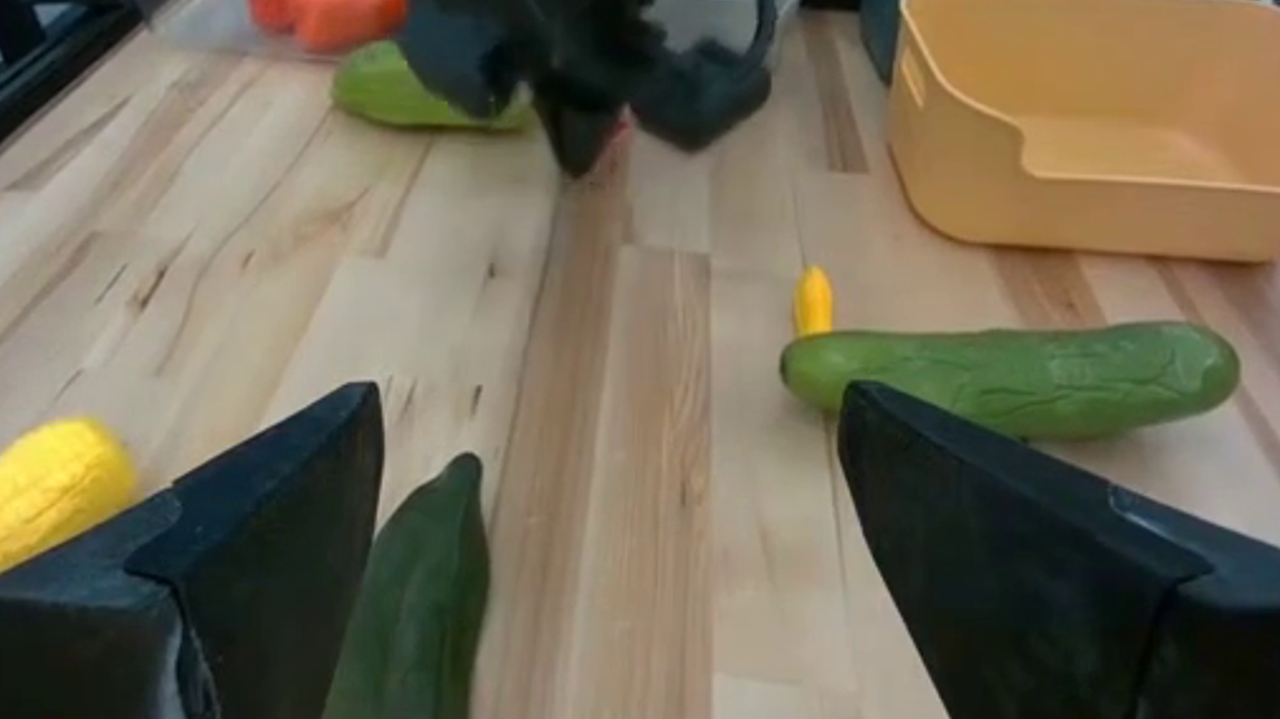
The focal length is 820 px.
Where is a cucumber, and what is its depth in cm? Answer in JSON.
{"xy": [1116, 378], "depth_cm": 29.2}
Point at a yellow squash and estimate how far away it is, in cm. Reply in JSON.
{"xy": [54, 487], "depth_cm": 25.8}
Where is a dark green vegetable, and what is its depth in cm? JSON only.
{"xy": [403, 682], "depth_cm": 22.0}
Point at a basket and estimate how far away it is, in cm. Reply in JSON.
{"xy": [1111, 122], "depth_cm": 47.3}
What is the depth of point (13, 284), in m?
0.379
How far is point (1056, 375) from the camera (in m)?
0.293
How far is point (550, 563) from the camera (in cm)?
27.8
